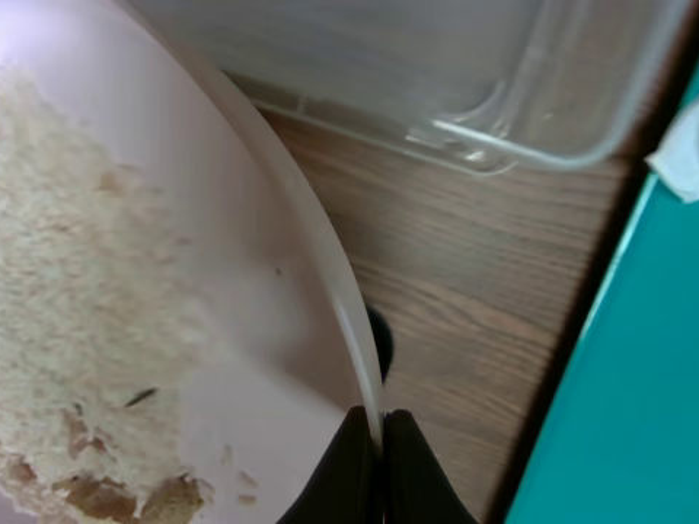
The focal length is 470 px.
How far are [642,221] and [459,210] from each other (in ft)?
0.338

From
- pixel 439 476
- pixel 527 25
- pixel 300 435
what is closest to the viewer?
pixel 439 476

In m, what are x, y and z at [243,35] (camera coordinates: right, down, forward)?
(-0.053, -0.113, 0.240)

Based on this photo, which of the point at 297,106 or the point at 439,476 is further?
the point at 297,106

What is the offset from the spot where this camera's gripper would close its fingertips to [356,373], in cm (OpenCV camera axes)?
(-0.4, -1.2, 0.1)

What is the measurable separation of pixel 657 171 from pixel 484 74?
10.2 cm

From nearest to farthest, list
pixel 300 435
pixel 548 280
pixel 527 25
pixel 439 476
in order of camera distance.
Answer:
pixel 439 476 → pixel 300 435 → pixel 527 25 → pixel 548 280

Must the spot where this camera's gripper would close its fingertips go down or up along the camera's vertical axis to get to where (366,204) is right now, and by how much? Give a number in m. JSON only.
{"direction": "up", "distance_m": 0.065}

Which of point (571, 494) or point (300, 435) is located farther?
point (571, 494)

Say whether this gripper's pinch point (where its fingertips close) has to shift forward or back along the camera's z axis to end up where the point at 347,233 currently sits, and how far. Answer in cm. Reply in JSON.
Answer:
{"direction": "forward", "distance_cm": 16.5}

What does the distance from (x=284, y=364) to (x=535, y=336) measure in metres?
0.208

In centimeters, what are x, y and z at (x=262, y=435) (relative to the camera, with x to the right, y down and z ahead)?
(-2.0, 4.0, 11.0)

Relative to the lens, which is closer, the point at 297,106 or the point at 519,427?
the point at 297,106

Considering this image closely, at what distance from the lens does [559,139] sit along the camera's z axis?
0.812 feet

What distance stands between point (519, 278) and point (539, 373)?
0.197ft

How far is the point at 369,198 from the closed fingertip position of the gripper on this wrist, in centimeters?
17.5

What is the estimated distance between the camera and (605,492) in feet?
0.936

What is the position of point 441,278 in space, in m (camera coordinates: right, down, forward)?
(0.052, 0.009, 0.264)

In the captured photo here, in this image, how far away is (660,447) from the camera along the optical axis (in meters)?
0.278

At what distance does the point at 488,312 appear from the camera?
267 mm

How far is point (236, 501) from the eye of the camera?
11.6cm

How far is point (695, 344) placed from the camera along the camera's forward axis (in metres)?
0.265

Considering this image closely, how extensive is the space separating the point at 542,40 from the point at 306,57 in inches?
4.78

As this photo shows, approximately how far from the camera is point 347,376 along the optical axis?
98 mm

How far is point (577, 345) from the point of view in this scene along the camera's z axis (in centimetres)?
26.0

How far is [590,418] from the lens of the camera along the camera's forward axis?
10.84 inches

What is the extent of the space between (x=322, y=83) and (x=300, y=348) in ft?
0.592
